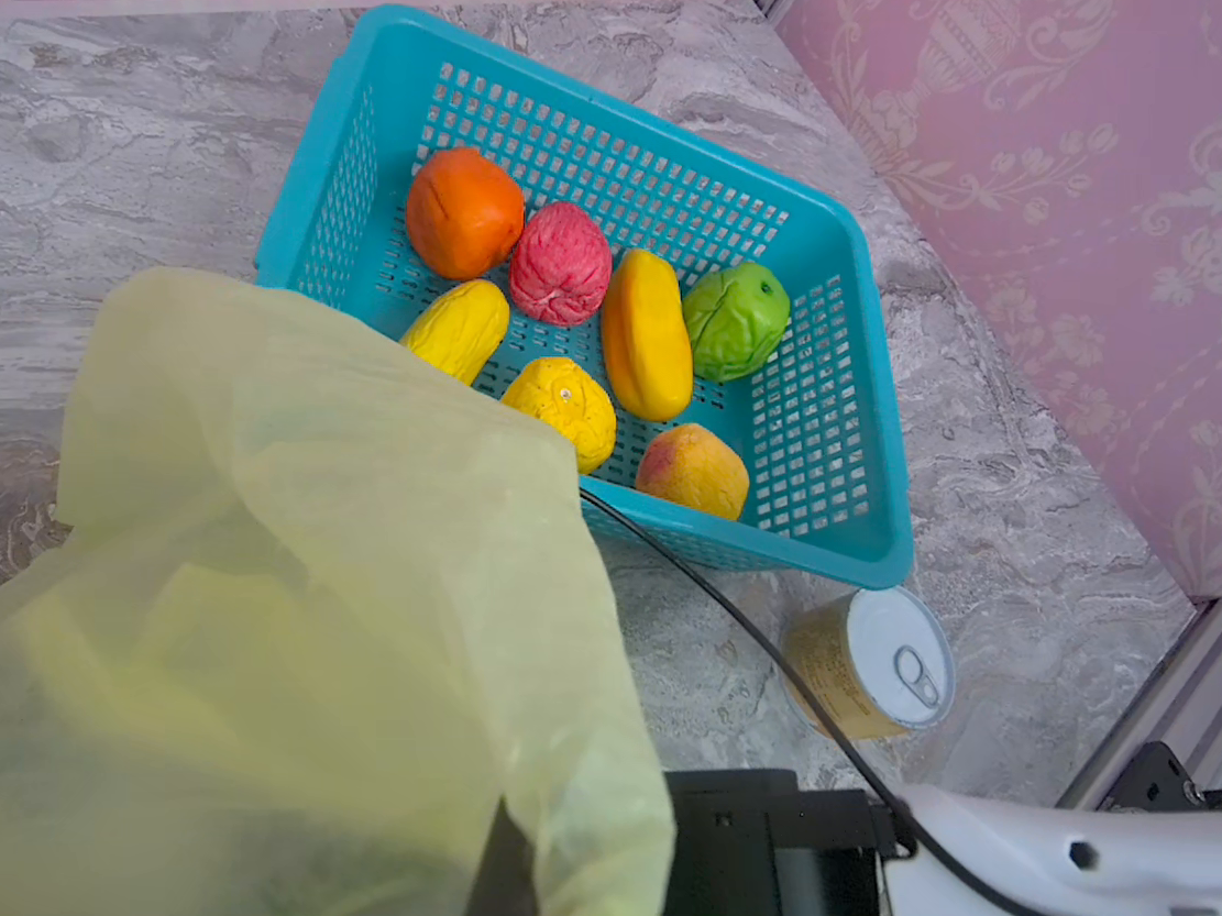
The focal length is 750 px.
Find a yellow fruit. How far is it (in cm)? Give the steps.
Position in the image: (556, 392)
Opposite edges: (523, 368), (612, 448)
Size in the image = √((612 − 523)² + (448 − 368)²) = 120 px
True size ≈ 6.3 cm
Distance from the camera = focal length × true size / size in the image = 750 × 6.3 / 120 = 39.4 cm
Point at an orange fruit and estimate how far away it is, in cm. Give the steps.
Position in the image: (468, 199)
Opposite edges: (416, 176), (508, 253)
Size in the image = √((508 − 416)² + (253 − 176)²) = 120 px
True size ≈ 6.9 cm
Distance from the camera = focal length × true size / size in the image = 750 × 6.9 / 120 = 43.1 cm
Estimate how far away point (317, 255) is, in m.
0.373
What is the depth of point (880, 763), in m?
0.453
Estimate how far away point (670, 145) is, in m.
0.482
